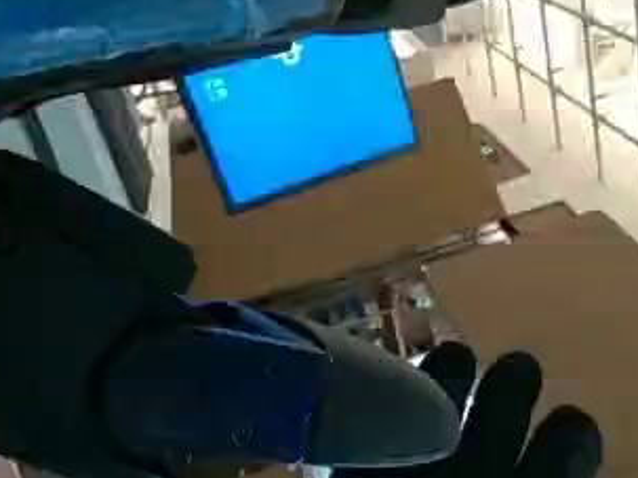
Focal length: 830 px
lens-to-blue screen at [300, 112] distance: 1.39 meters
